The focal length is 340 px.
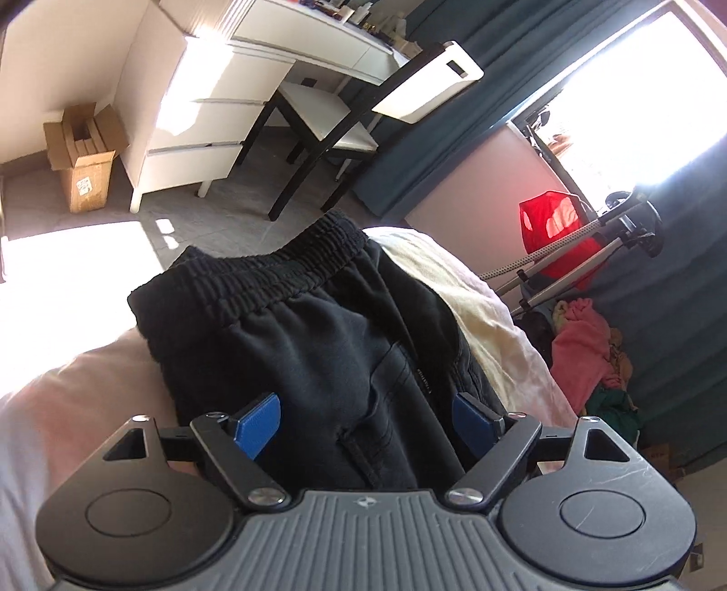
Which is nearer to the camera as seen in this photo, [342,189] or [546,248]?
[546,248]

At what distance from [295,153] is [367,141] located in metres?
0.479

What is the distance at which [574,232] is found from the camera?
0.996 m

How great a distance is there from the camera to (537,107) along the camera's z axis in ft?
4.573

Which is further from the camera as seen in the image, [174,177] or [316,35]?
[174,177]

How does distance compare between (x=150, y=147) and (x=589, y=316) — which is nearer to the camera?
(x=150, y=147)

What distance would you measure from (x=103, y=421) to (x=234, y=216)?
3.979 feet

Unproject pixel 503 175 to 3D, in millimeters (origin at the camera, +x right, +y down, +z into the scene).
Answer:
(682, -725, 1543)

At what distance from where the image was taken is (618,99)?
3.692 feet

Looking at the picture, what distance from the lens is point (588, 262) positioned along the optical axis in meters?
0.960

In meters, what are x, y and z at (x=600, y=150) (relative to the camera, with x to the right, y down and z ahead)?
(1.200, -0.869, 1.308)

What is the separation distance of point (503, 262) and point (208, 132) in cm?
149.6

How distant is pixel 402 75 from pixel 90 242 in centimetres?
112.8

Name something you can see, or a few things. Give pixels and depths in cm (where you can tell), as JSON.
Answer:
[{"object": "cardboard box", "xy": [86, 154]}, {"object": "pale bed sheet", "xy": [481, 318], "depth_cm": 50.0}, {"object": "red bag", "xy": [559, 232]}, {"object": "chair", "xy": [345, 118]}, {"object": "white dresser", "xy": [204, 113], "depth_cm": 77.9}]

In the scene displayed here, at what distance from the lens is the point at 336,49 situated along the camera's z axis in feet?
2.838

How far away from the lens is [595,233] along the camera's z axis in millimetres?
960

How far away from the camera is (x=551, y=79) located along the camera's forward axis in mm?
1144

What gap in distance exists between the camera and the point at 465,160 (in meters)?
1.606
